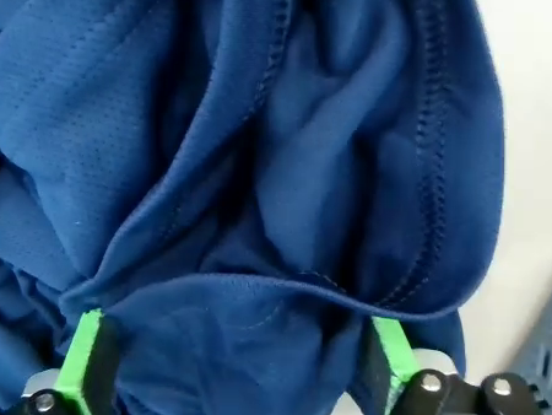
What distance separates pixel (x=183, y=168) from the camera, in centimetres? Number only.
9.5
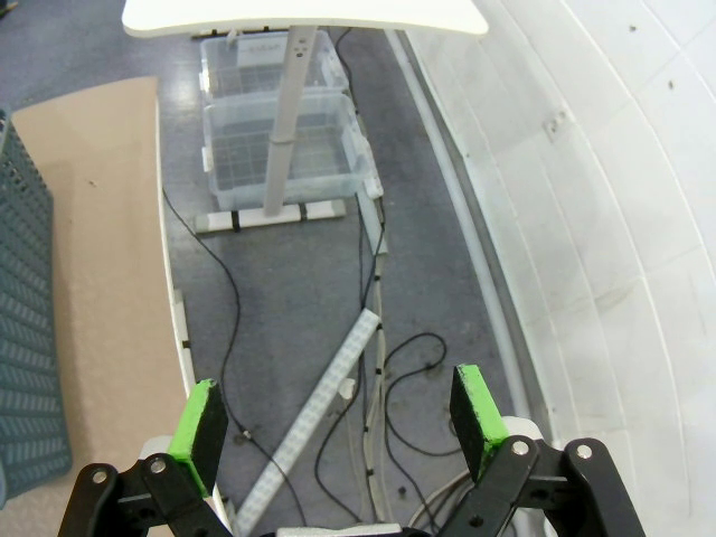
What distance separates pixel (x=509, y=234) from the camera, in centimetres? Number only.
134.5
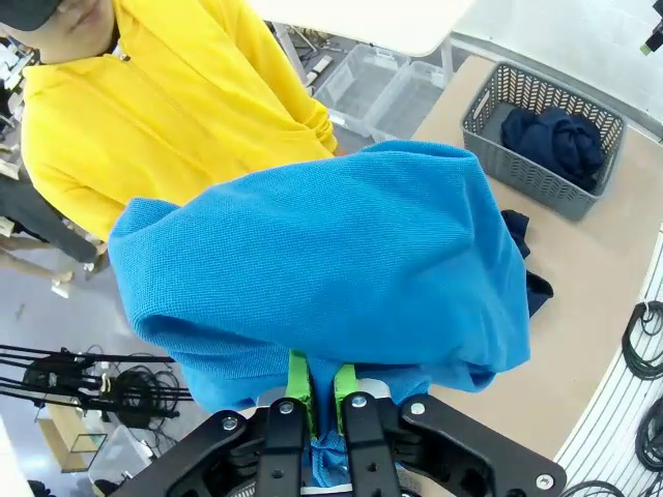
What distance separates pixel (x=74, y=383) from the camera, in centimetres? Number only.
105.2
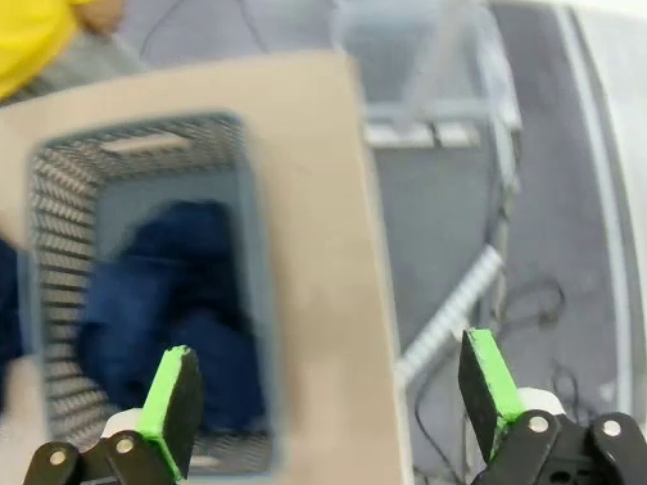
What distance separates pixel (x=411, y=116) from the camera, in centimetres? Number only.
125.4
